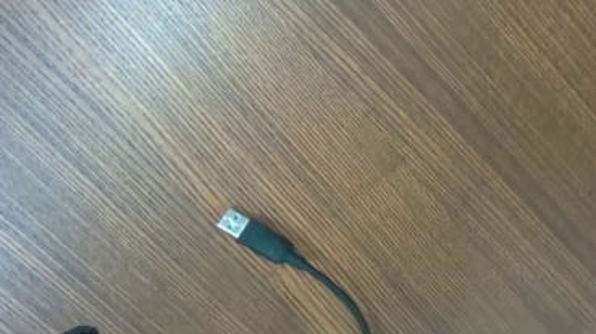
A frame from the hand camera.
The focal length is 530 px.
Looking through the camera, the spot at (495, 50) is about 28.9 cm away.
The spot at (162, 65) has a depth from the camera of 28.3 cm.
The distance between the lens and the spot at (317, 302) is 29.3 cm.
